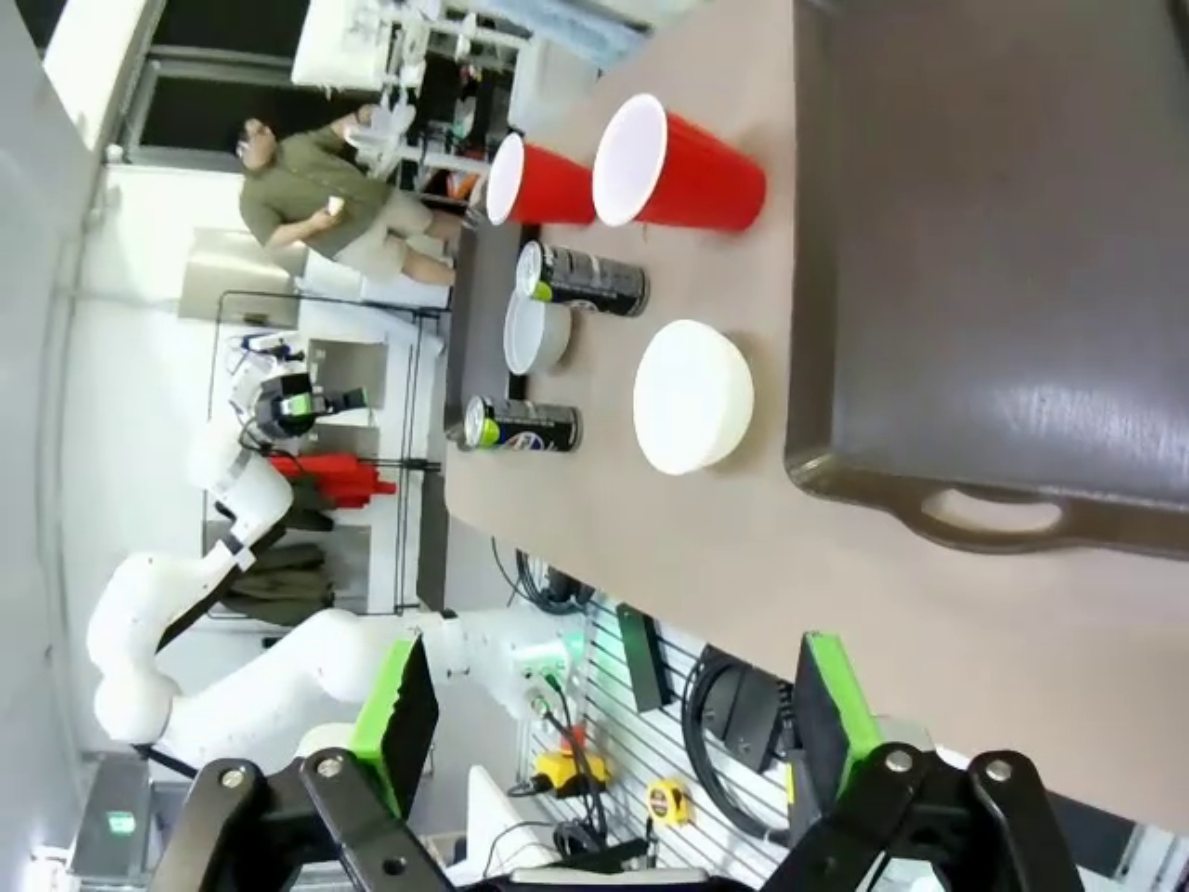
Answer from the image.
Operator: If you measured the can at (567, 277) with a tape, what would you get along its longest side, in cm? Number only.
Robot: 12.3
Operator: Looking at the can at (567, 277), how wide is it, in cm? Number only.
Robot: 4.8
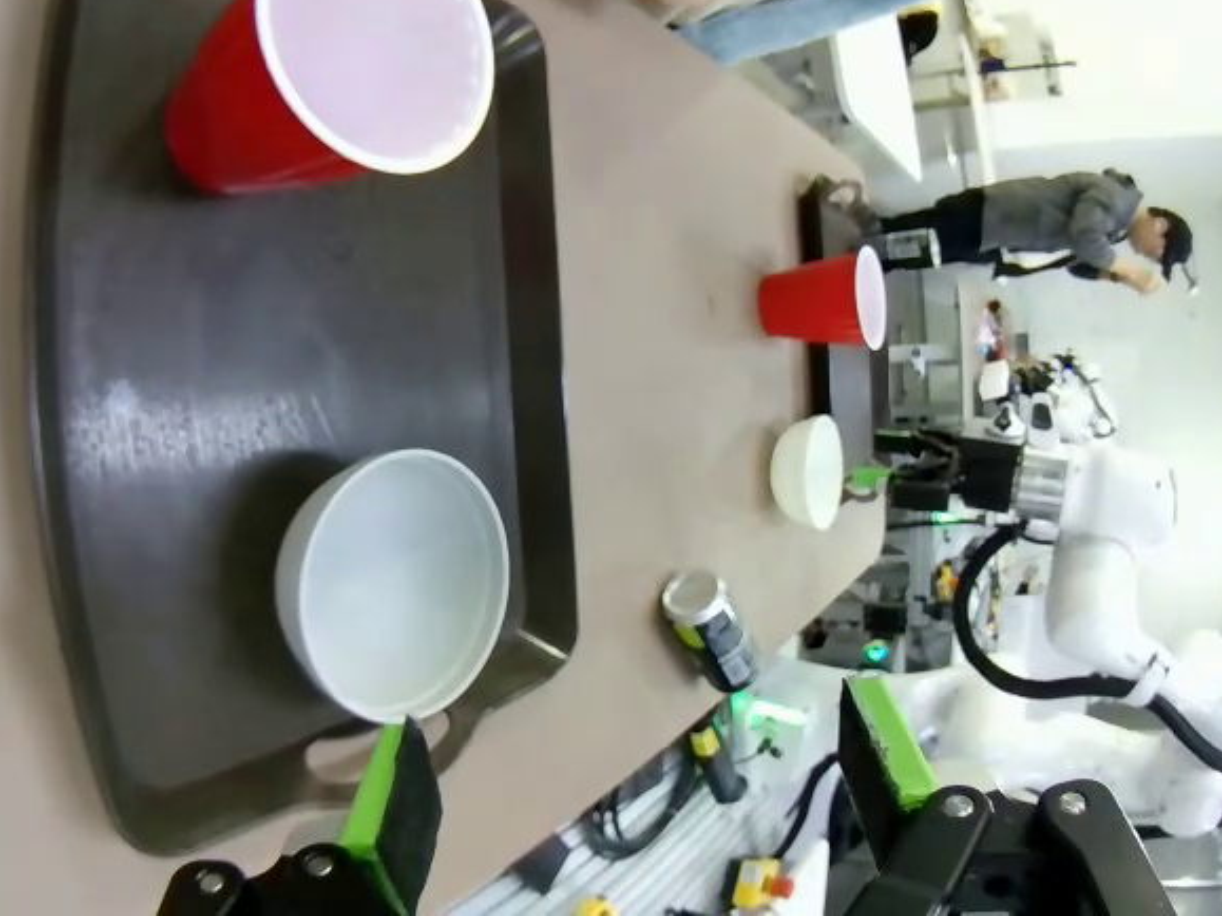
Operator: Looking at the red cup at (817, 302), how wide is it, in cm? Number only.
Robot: 7.8
